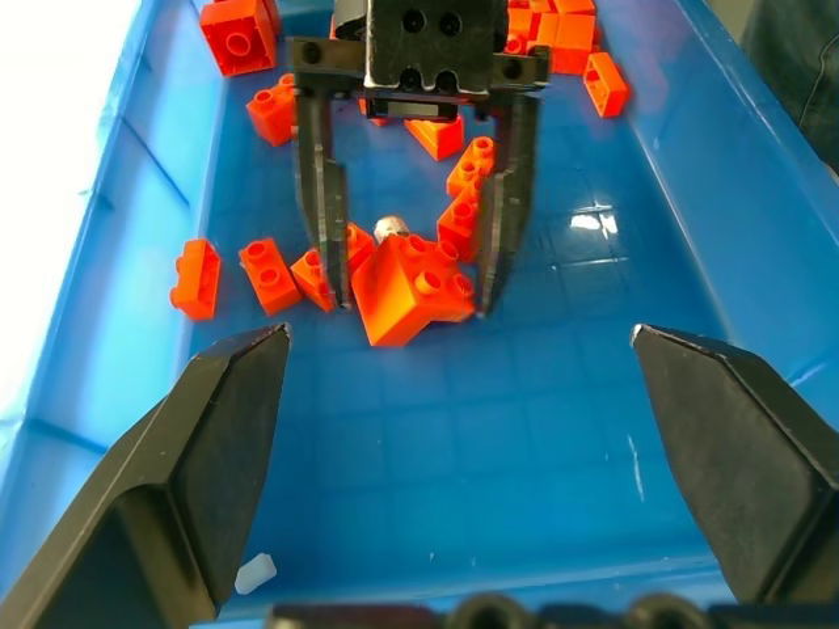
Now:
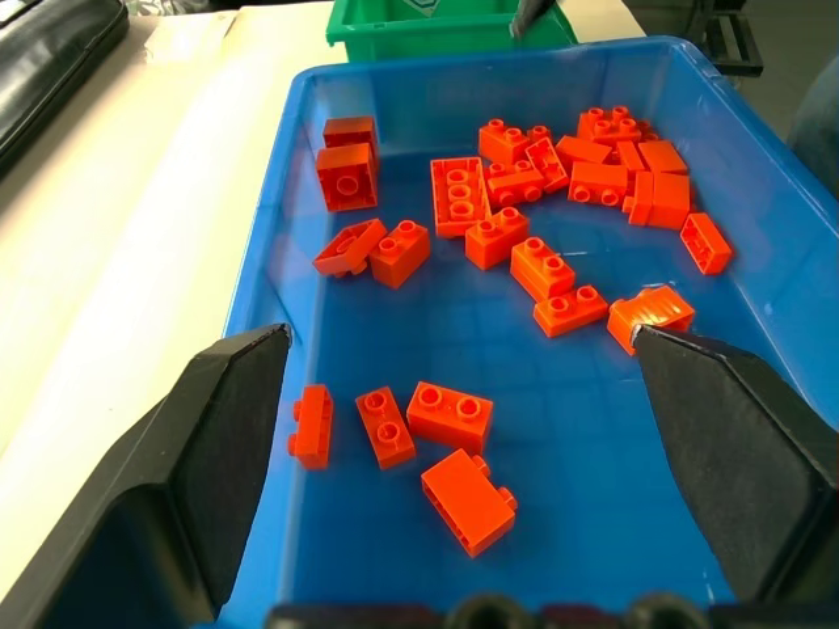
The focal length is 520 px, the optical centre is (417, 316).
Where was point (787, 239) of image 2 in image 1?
[672, 65]
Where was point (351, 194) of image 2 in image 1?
[244, 55]
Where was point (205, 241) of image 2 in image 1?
[89, 110]
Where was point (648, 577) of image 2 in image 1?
[514, 394]
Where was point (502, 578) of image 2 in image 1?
[377, 403]
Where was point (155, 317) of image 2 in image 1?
[38, 189]
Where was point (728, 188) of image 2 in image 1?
[627, 21]
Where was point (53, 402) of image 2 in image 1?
out of view
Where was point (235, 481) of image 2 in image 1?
on the gripper
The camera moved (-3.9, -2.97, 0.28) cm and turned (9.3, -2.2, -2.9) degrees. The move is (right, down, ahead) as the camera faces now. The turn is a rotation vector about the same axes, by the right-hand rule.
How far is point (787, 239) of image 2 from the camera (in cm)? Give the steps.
In image 1: (672, 65)
Lens distortion: small
Corrected for the turn = (672, 65) rotated by (-9.3, 2.2, 2.9) degrees = (691, 171)
Disparity in x = 691 - 787 = -96 px
Pixels from centre = 691 - 417 = 274 px
Depth = (focal length × move right - pixels from centre × move ahead) / disparity = (520 × (-3.9) - 274 × 0.28) / (-96) = (-2028 - 76.72) / (-96) = -2104.72 / (-96) = 21.9 cm
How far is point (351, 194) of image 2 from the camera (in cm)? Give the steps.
In image 1: (244, 55)
Lens distortion: small
Corrected for the turn = (244, 55) rotated by (-9.3, 2.2, 2.9) degrees = (287, 149)
Disparity in x = 287 - 351 = -64 px
Pixels from centre = 287 - 417 = -130 px
Depth = (focal length × move right - pixels from centre × move ahead) / disparity = (520 × (-3.9) - (-130) × 0.28) / (-64) = (-2028 - (-36.4)) / (-64) = -1991.6 / (-64) = 31.1 cm
